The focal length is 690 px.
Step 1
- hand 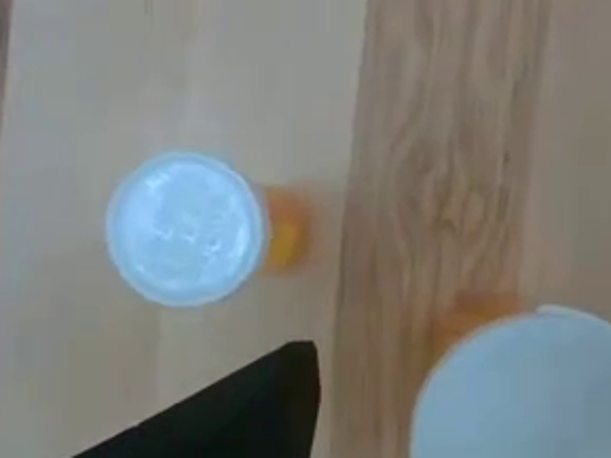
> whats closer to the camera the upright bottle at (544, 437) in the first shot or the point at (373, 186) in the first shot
the upright bottle at (544, 437) in the first shot
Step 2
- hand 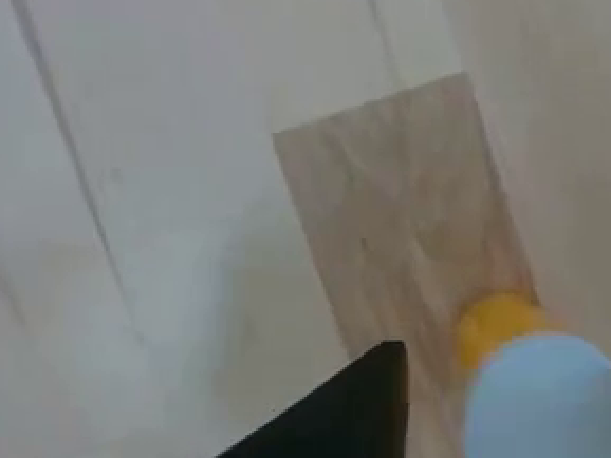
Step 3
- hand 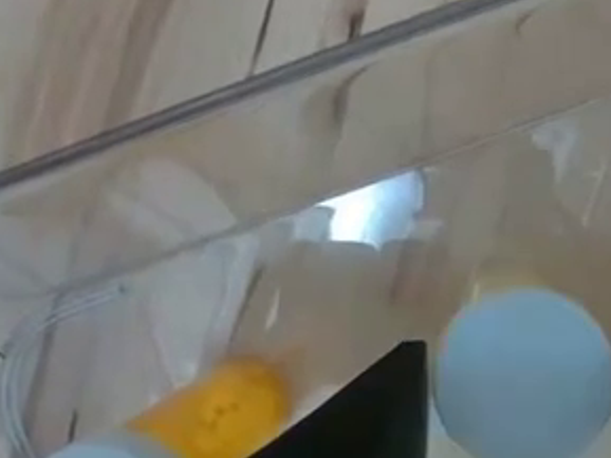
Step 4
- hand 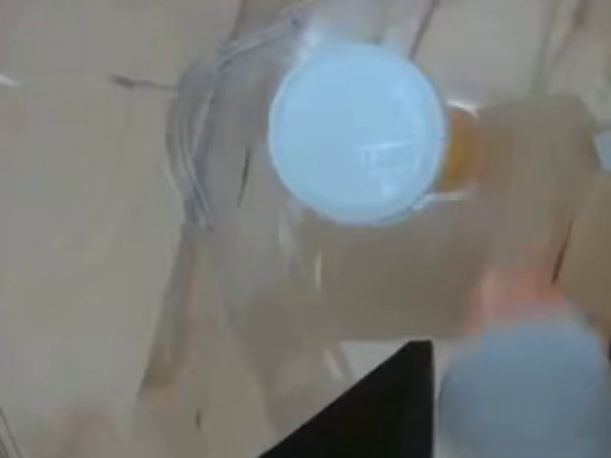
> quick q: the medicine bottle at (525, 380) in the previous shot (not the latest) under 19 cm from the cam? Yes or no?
yes
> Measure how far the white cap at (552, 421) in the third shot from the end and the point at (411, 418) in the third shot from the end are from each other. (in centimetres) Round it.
7 cm
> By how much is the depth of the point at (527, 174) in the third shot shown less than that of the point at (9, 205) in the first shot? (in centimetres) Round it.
4 cm
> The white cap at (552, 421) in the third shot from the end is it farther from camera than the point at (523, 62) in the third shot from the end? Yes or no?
no
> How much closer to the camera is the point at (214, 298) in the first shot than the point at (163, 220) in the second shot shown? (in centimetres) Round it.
5 cm
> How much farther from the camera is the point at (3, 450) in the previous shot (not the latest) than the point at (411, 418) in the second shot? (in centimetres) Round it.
3 cm
